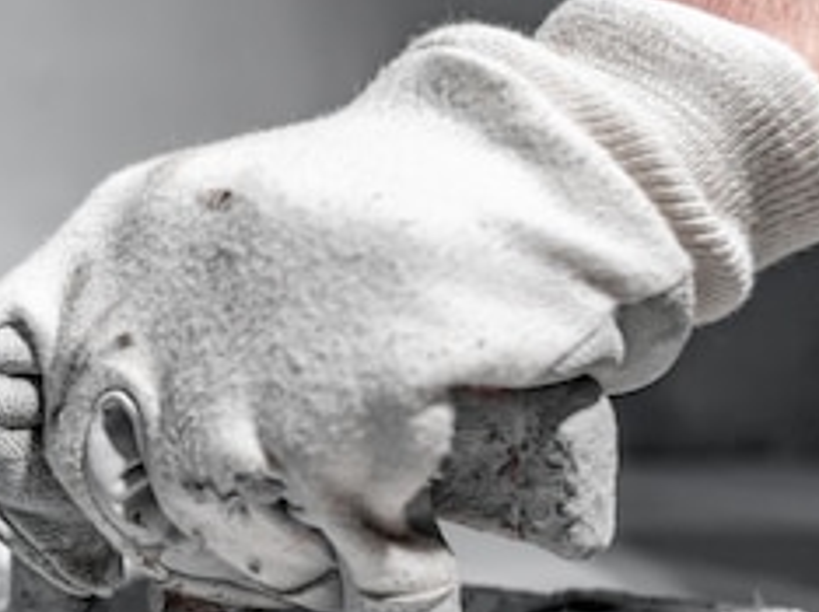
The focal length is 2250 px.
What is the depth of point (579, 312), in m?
0.41
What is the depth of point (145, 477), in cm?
44.2
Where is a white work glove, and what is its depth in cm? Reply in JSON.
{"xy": [379, 316], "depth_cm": 40.7}
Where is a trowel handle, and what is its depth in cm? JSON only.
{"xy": [533, 466], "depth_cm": 43.0}
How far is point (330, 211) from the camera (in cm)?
41.4
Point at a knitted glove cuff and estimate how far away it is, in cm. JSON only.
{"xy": [715, 134], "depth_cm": 42.6}
